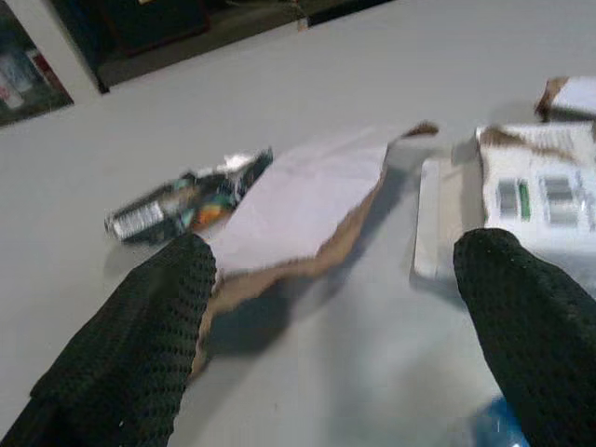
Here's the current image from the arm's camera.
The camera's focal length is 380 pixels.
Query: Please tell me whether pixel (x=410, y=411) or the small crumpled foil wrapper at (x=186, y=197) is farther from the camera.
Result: small crumpled foil wrapper at (x=186, y=197)
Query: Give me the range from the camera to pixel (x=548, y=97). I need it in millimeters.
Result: 246
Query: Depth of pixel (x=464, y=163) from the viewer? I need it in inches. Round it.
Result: 9
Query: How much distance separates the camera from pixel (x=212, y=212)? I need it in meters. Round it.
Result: 0.26
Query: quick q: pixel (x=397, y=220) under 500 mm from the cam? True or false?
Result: True.
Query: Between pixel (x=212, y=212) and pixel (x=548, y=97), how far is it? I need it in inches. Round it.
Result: 9
